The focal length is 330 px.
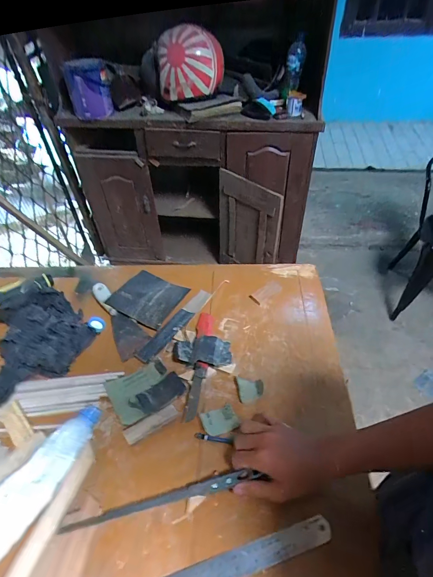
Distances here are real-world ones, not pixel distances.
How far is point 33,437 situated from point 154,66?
47.12 inches

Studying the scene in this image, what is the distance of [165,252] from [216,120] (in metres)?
0.732

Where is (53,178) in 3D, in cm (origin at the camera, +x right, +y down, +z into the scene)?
(-75.0, -50.6, 149.9)

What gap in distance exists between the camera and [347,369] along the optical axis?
145.8cm

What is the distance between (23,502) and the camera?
42.9 centimetres

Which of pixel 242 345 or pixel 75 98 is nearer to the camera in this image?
pixel 242 345

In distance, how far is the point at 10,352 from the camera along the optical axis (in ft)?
1.852

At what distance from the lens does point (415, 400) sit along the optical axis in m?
1.363

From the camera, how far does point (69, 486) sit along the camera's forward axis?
0.458 metres

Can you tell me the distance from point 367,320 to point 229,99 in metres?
1.187

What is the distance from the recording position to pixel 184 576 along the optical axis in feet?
1.316

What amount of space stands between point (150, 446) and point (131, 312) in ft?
0.905

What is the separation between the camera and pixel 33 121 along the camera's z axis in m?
1.321

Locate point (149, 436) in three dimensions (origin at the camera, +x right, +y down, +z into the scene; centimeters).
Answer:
(-10.4, 23.1, 50.9)

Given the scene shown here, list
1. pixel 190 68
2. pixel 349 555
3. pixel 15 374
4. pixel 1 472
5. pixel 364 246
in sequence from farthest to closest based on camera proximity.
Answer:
pixel 364 246
pixel 190 68
pixel 15 374
pixel 1 472
pixel 349 555

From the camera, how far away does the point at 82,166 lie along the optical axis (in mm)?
1343

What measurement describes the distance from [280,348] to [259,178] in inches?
36.53

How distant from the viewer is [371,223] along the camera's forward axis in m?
2.136

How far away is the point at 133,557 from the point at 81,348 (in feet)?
1.125

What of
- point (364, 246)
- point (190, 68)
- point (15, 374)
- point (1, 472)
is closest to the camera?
point (1, 472)

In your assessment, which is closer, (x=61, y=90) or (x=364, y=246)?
(x=61, y=90)

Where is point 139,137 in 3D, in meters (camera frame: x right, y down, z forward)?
(-0.284, -0.554, 1.200)

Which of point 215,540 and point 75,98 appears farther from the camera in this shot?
point 75,98
